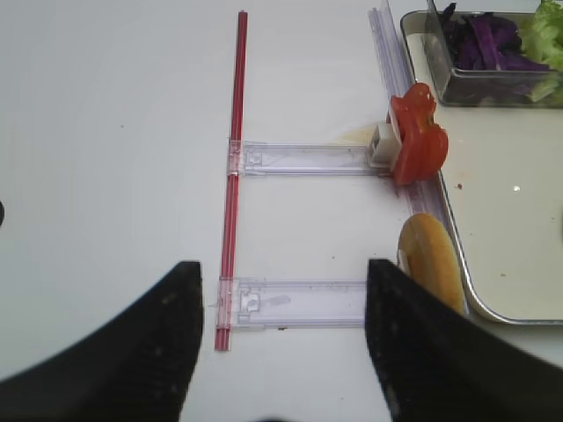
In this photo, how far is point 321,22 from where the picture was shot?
0.525 meters

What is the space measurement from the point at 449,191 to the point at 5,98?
0.447 metres

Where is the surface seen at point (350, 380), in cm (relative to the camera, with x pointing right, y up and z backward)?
(4.8, -13.5, -30.8)

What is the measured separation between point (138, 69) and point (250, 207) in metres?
0.215

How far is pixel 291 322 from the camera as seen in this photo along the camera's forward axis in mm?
329

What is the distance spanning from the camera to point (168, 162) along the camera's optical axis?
0.406m

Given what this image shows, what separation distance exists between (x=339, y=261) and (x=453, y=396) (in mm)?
293

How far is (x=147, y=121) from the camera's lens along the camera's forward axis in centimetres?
43.2

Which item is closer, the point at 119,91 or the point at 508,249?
the point at 508,249

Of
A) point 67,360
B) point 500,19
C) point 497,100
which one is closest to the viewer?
point 67,360

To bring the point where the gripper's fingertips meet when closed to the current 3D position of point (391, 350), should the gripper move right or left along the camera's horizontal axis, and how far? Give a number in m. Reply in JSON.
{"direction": "right", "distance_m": 0.024}

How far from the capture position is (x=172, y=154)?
411 millimetres

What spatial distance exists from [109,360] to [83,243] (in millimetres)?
320

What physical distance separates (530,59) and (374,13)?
0.186m

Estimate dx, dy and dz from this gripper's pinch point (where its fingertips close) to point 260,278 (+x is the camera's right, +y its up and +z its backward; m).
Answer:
(-0.019, -0.043, -0.225)

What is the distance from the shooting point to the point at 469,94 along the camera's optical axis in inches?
17.33

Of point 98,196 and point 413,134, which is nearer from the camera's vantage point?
point 413,134

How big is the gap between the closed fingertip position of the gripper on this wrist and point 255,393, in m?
0.214

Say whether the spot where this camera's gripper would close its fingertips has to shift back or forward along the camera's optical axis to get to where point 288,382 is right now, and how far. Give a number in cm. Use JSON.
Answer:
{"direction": "forward", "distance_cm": 18.5}

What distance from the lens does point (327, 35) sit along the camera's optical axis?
512 mm

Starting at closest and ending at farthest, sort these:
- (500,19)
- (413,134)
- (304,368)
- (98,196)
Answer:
(304,368)
(413,134)
(98,196)
(500,19)

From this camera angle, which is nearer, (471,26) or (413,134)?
(413,134)

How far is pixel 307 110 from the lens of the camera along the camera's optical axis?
44.7 centimetres

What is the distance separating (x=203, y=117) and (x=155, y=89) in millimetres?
66

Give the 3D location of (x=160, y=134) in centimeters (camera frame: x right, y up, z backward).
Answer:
(-12.0, 5.5, -42.4)

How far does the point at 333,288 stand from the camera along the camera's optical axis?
1.129ft

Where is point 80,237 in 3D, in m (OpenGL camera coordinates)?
(-0.168, -0.040, -0.361)
